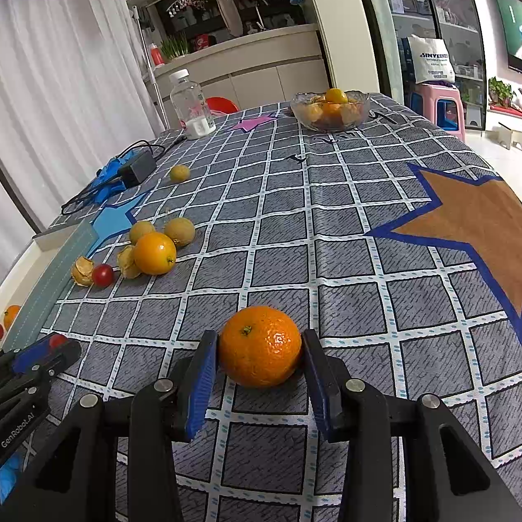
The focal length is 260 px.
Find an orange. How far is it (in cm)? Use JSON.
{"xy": [261, 340], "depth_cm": 10.2}
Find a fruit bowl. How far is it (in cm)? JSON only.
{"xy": [320, 115], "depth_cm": 30.9}
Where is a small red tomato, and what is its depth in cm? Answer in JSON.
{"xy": [102, 274], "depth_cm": 20.3}
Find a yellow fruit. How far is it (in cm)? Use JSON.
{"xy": [180, 229], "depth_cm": 20.4}
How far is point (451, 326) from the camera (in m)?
0.107
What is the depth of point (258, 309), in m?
0.115
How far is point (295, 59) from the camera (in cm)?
110.8
